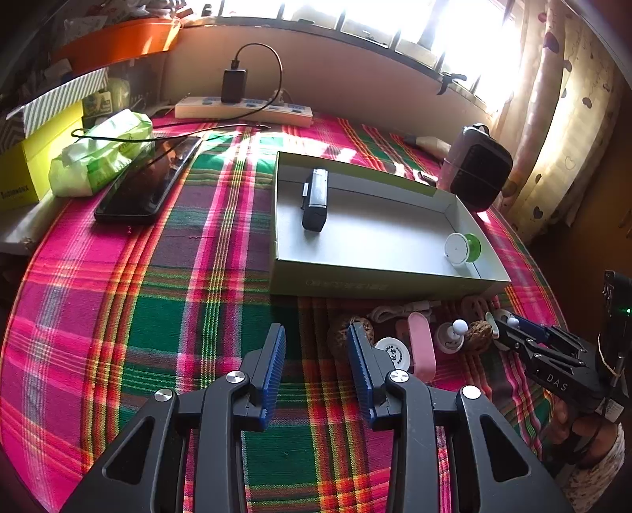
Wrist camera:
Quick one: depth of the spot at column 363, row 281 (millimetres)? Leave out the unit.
157

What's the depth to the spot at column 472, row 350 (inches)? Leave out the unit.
6.3

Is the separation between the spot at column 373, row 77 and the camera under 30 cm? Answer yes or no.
No

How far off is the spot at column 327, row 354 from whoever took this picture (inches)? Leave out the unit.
5.8

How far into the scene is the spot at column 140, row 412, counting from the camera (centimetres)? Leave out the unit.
5.1

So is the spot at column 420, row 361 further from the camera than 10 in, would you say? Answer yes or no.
No

